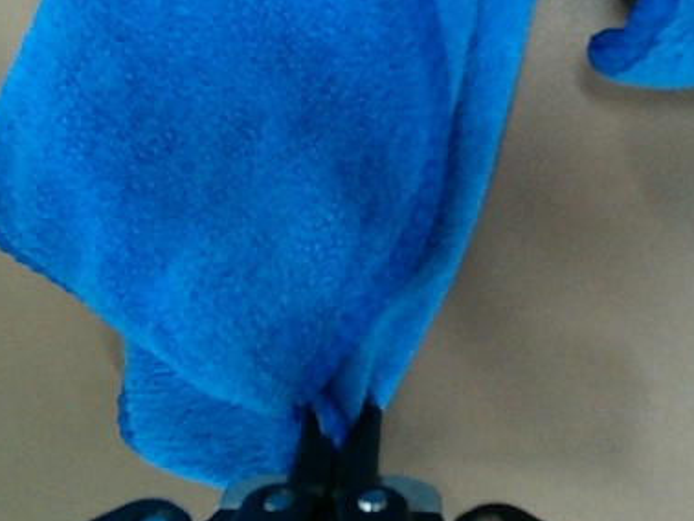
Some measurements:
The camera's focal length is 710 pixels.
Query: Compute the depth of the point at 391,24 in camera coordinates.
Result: About 11.4 cm from the camera.
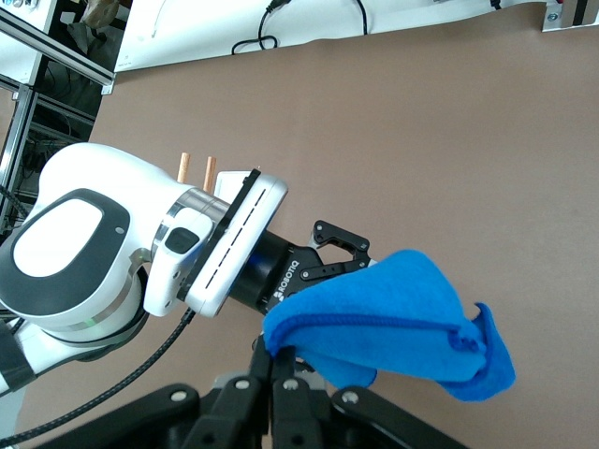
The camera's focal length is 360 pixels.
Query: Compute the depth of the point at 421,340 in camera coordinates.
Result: About 15.6 cm from the camera.
